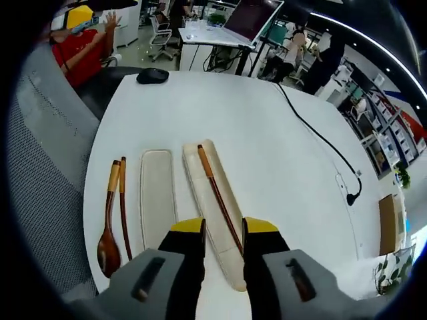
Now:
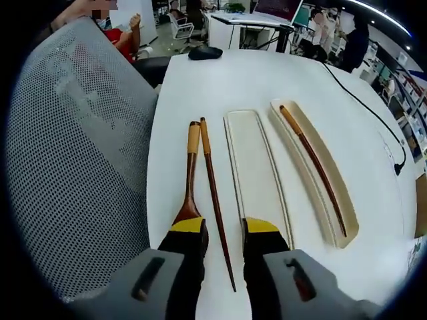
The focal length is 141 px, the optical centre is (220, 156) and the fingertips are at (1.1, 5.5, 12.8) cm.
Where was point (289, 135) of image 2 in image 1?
[191, 179]
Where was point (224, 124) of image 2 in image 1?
[141, 164]
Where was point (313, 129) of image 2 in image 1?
[223, 172]
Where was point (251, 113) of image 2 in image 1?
[166, 154]
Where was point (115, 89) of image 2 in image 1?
[53, 121]
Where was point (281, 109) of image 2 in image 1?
[199, 148]
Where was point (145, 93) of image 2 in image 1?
[86, 121]
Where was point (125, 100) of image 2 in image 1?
[64, 131]
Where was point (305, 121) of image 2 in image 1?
[218, 164]
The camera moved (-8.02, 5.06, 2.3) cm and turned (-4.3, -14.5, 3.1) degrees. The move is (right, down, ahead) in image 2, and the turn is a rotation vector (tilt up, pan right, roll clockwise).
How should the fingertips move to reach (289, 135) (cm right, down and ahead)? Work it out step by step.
Same point in image 1: (191, 179)
Lens distortion: too large to triangulate
Estimated depth ≈ 18.5 cm
Right of the camera ≈ 9.9 cm
Down from the camera ≈ -3.1 cm
From the fingertips = (right, down, depth) - fingertips = (9.9, -3.1, 18.5) - (1.1, 5.5, 12.8) = (8.8, -8.6, 5.7) cm
Between the fingers? no
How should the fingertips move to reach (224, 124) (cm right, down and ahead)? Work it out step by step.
Same point in image 1: (141, 164)
Lens distortion: too large to triangulate
Estimated depth ≈ 20.9 cm
Right of the camera = (x - centre x) · depth / focal length = (224 - 220) · 20.9 / 141 = 0.6 cm
Down from the camera = (y - centre y) · depth / focal length = (124 - 156) · 20.9 / 141 = -4.7 cm
From the fingertips = (right, down, depth) - fingertips = (0.6, -4.7, 20.9) - (1.1, 5.5, 12.8) = (-0.5, -10.2, 8.1) cm
Between the fingers? no
